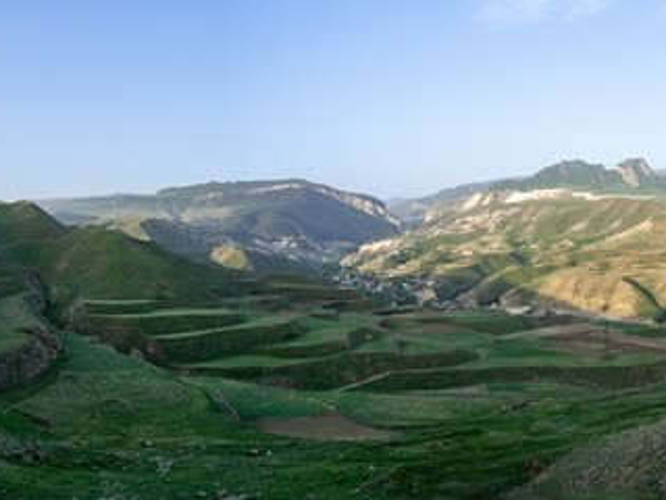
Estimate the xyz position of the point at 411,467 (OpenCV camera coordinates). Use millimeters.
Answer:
(5600, 15420, 69529)

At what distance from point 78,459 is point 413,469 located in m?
25.7

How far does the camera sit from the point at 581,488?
5552 centimetres

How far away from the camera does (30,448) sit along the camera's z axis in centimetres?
7486

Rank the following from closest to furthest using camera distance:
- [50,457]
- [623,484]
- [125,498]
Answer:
1. [623,484]
2. [125,498]
3. [50,457]

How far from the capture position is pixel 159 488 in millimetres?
66942

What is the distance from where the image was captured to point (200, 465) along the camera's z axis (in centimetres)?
7750

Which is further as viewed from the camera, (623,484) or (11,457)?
(11,457)

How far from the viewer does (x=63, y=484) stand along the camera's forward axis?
65997 mm

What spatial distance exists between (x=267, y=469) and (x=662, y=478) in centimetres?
3320

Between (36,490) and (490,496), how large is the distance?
2796 cm

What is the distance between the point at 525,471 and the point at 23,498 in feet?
103

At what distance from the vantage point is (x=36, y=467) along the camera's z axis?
70093 millimetres

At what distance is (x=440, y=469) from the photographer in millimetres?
67639

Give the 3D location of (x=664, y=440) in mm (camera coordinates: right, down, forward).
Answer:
(19414, 11124, 56220)

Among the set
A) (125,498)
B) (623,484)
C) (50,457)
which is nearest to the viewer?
(623,484)

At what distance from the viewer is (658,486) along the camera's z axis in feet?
165

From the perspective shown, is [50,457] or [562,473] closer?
[562,473]

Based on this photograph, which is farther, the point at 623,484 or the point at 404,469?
the point at 404,469

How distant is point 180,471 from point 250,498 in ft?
40.7

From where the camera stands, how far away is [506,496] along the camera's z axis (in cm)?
5784

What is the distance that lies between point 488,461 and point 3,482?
1267 inches

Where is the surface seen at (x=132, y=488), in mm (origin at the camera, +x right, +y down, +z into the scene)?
(-13230, 15821, 66436)
